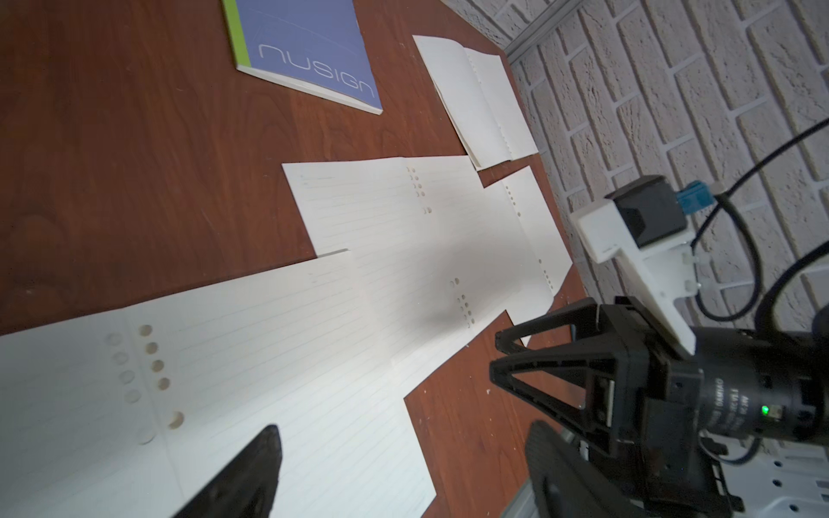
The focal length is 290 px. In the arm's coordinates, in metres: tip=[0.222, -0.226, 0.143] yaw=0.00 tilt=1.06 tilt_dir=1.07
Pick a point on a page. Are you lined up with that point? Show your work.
Page: pixel (291, 350)
Spot straight below the gripper: (279, 411)
Offset right in the image ≈ 0.002 m
Offset up in the image ≈ 0.036 m
Image right, in the arm's axes = (cos(yaw), sin(yaw)) = (cos(0.00), sin(0.00)) = (1.000, 0.000)
Image up, in the arm's axes = (-sin(yaw), cos(yaw)) = (0.000, 1.000)
Move = offset right × image right + offset up × image up = 0.002 × (1.000, 0.000) + 0.036 × (0.000, 1.000) = (0.002, 0.036) m
New position = tip + move = (0.222, -0.226) + (0.002, 0.036) = (0.224, -0.190) m
Length of the move = √(0.002² + 0.036²) = 0.036 m
Lined up (within 0.02 m)? 0.036 ≥ 0.02, so no
